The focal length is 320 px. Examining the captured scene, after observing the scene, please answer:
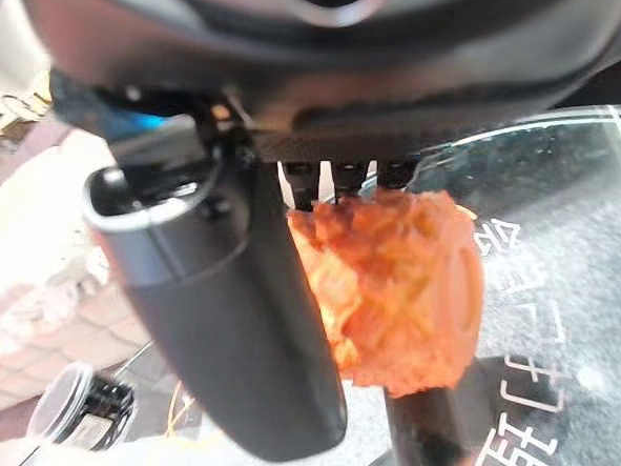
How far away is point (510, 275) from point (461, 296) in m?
0.066

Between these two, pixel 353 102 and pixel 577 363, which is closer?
pixel 353 102

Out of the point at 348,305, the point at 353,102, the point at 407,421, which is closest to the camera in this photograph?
the point at 353,102

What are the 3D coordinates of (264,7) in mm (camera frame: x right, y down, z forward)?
(-6, -27, 40)

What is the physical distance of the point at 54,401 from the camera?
282mm

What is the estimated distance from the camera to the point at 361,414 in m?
0.158

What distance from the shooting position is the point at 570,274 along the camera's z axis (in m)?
0.137

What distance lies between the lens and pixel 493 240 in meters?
0.170

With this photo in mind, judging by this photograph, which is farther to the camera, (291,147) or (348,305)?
(348,305)

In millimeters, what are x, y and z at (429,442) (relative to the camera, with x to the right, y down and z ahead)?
(50, 88, 128)

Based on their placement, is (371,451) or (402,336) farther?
(371,451)

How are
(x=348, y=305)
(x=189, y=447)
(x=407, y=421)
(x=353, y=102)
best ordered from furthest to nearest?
(x=189, y=447) → (x=407, y=421) → (x=348, y=305) → (x=353, y=102)

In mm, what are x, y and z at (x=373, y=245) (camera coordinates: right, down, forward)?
(21, 4, 104)

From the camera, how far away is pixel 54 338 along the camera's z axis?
2.660 feet

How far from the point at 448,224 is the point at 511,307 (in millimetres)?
70

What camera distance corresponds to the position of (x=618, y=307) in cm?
12.0

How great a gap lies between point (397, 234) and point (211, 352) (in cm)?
6.7

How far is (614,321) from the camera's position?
118 mm

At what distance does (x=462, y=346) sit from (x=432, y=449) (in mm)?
54

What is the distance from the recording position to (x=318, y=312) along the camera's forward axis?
84mm

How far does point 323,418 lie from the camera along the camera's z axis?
0.083 metres

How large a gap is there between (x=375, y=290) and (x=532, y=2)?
7.6 centimetres

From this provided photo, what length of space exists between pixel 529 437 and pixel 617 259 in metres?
0.083
